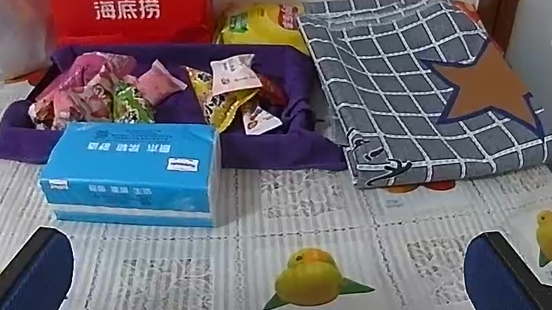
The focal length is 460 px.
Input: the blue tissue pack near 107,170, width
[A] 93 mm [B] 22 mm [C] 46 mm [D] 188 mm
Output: A
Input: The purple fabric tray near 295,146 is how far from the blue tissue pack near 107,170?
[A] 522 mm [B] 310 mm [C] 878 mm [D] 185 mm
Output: D
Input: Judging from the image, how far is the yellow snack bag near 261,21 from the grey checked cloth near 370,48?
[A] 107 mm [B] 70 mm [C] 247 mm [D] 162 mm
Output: D
